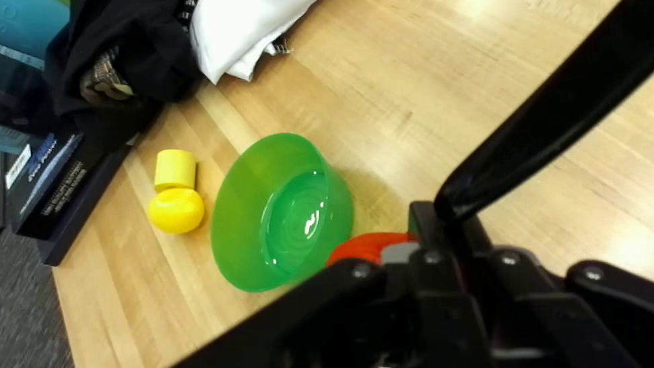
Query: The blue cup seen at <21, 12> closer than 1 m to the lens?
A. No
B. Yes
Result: B
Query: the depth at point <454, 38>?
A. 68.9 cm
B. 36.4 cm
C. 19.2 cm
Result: B
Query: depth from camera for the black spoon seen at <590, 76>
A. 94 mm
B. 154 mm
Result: A
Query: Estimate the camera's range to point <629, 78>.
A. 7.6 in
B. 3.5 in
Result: B
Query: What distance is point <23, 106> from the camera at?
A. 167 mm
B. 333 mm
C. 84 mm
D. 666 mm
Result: D
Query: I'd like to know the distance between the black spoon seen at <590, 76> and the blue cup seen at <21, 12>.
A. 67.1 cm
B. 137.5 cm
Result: A
